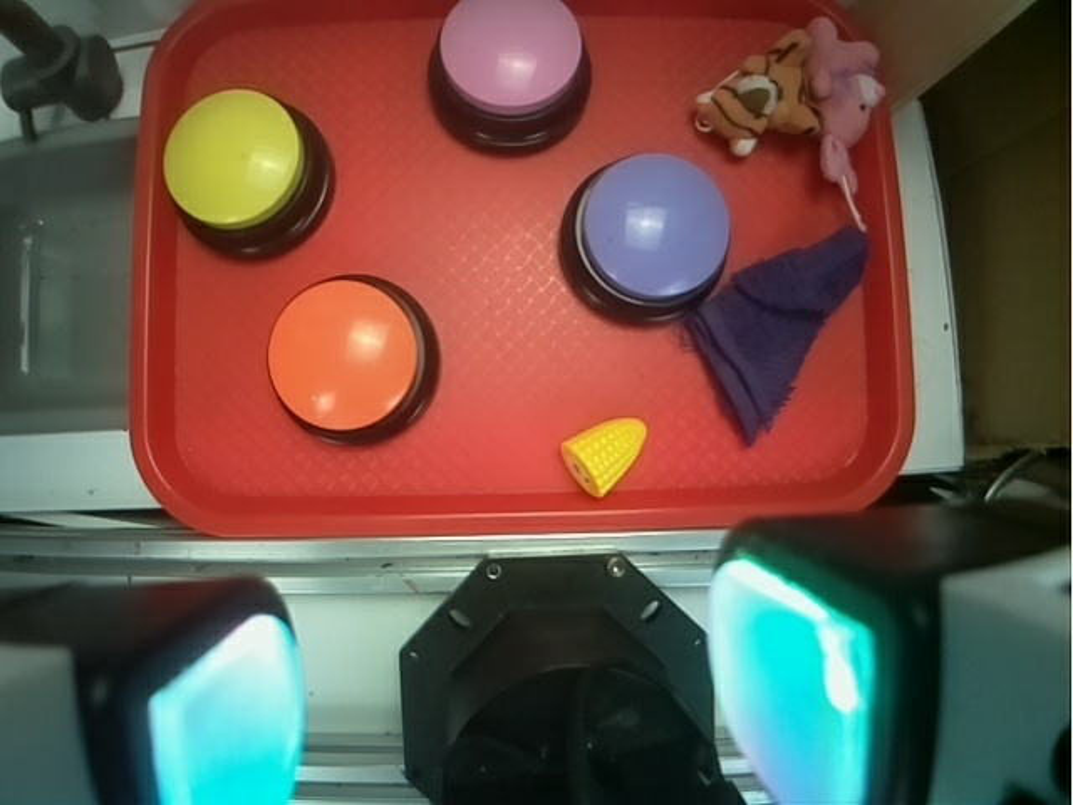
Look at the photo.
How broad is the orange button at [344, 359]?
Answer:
About 2.7 in.
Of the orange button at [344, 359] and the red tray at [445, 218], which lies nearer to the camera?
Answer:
The orange button.
